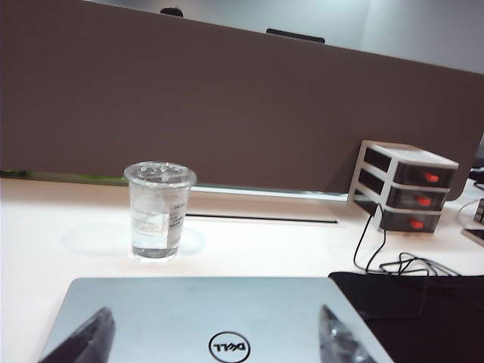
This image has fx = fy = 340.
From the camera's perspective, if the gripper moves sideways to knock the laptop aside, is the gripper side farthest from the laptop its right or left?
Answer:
Right.
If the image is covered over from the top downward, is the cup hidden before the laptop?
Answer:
Yes.
